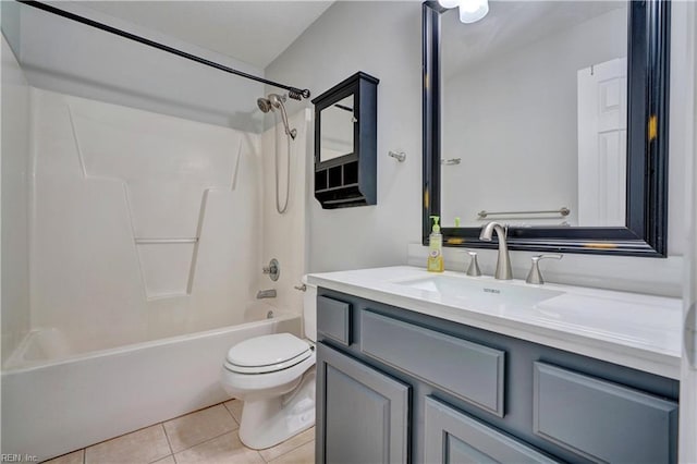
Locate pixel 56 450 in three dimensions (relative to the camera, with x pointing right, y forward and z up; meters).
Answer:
(-1.33, 1.43, -0.99)

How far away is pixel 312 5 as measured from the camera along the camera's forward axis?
78.9 inches

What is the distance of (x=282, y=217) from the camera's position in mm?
2449

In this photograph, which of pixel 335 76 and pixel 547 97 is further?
pixel 335 76

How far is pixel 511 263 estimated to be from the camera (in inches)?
44.3

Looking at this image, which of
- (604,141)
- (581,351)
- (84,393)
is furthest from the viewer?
(84,393)

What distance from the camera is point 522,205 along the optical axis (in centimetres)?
113

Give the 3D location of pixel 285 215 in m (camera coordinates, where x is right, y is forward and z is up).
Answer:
(-0.48, 2.40, 0.13)

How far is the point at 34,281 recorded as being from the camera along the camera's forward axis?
1.81 metres

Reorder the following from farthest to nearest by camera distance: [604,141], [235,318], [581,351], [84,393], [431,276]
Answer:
1. [235,318]
2. [84,393]
3. [431,276]
4. [604,141]
5. [581,351]

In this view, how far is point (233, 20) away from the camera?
2139mm

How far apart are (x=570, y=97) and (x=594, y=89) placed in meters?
0.07

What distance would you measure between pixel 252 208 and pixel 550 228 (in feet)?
7.33

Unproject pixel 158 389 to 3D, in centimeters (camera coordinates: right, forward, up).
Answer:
(-101, 167, -83)

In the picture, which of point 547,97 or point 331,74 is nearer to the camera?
point 547,97

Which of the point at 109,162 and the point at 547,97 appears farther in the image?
the point at 109,162

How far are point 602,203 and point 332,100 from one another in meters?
1.38

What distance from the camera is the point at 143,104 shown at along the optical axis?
229cm

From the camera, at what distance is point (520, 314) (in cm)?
65

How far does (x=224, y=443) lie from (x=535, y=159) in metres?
1.86

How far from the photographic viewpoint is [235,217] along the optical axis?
260 cm

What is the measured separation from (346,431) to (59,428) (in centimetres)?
140

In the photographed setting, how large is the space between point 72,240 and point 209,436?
4.73ft
